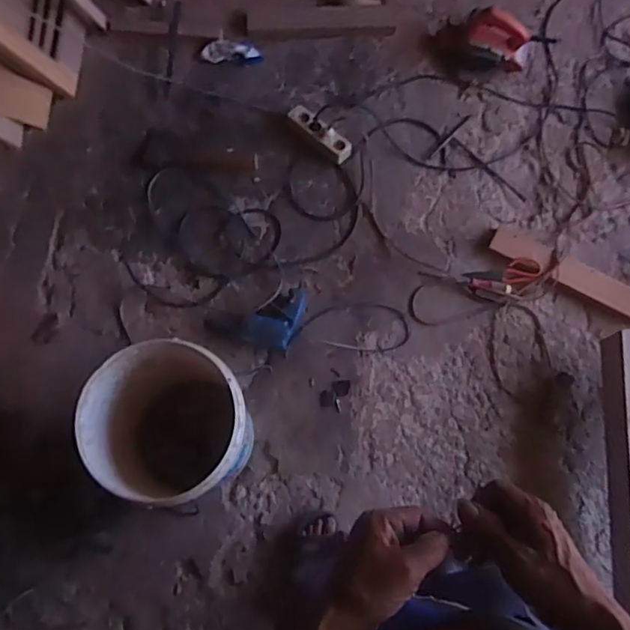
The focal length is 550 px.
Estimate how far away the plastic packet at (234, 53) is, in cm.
160.9
